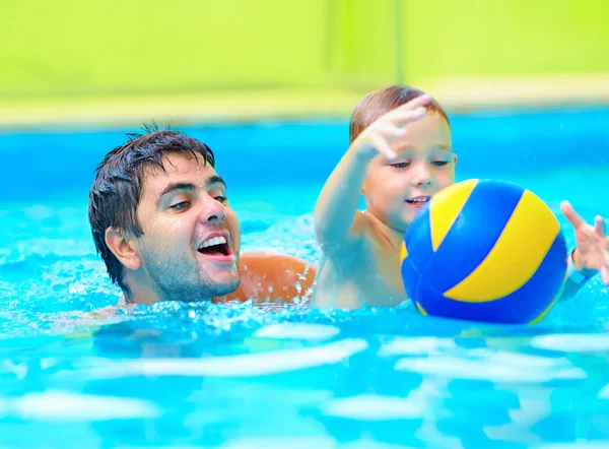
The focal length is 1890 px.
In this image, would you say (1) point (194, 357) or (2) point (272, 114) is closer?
(1) point (194, 357)

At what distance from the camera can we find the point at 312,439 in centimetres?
398

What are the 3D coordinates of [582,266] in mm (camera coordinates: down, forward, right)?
(120, 5384, 791)

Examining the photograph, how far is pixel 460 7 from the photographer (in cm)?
1571

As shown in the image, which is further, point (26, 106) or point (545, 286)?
point (26, 106)

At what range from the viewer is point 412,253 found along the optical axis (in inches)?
201

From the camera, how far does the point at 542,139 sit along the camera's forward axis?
13.4m

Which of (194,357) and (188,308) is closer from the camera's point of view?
(194,357)

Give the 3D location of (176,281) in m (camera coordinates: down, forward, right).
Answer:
(0.18, 6.09, -0.41)

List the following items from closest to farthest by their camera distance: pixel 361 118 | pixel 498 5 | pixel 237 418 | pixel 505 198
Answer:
pixel 237 418 → pixel 505 198 → pixel 361 118 → pixel 498 5

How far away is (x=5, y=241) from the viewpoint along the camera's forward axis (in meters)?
9.99

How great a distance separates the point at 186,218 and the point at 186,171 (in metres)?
0.21

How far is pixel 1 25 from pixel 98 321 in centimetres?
894

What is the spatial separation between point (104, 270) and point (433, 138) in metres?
3.00

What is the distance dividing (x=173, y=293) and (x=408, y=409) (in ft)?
6.72

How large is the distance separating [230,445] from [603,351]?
1.47 m

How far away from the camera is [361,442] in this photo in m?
3.93

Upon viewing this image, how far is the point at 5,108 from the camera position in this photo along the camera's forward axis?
14.1 meters

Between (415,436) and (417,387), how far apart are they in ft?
1.94

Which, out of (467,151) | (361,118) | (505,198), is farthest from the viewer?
(467,151)

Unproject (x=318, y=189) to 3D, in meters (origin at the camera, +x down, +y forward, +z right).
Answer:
(-0.23, 12.53, 0.09)

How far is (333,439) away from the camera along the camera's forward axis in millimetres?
3976

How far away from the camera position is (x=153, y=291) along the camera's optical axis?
20.8 ft
